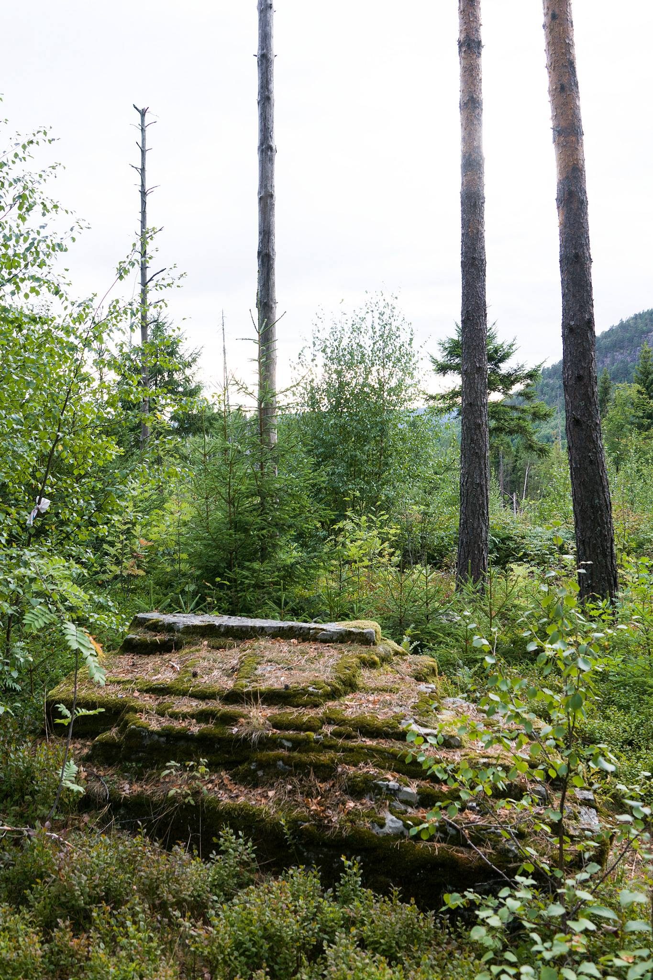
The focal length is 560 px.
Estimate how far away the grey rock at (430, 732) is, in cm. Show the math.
Opposite edges: (400, 723), (462, 745)
Physical size ≈ 40.4 cm
Apparent size = sqrt((462 - 400)^2 + (745 - 723)^2) = 66 px
Depth = focal length * physical size / apparent size = 560 * 40.4 / 66 = 342.8 cm
